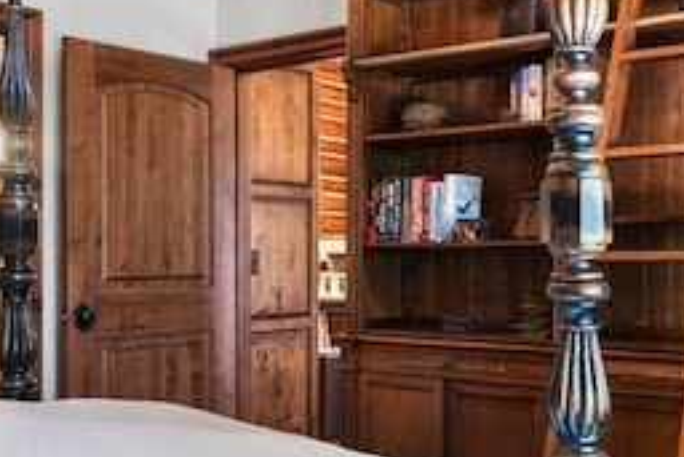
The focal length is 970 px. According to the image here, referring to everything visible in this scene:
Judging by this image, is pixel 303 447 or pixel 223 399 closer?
pixel 303 447

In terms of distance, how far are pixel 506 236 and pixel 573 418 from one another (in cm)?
205

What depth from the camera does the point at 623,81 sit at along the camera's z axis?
2.71m

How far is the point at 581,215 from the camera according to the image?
4.78ft

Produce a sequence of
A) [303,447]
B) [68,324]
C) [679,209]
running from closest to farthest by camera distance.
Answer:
1. [303,447]
2. [679,209]
3. [68,324]

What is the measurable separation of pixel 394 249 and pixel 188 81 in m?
1.29

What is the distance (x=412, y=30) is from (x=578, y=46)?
2.30 meters

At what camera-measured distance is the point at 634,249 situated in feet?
10.1

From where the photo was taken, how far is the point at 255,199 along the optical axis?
182 inches

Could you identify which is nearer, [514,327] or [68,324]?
[514,327]

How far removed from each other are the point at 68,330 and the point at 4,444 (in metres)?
2.65

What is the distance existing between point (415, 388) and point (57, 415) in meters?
1.79

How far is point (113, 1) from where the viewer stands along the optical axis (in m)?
4.27

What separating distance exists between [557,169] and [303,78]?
351 centimetres

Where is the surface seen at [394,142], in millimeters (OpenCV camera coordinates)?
(201, -313, 3605)

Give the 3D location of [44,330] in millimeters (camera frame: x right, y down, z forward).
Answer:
(-1104, 395, 3950)

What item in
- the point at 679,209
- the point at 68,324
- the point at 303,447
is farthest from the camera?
the point at 68,324

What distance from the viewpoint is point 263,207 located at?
469cm

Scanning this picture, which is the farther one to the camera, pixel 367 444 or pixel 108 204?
pixel 108 204

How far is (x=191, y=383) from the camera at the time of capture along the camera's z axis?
4309 millimetres

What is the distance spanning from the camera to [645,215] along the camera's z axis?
294cm

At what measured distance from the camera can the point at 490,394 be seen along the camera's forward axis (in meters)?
3.07

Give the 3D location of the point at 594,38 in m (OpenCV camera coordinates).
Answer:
(0.39, -0.30, 1.48)
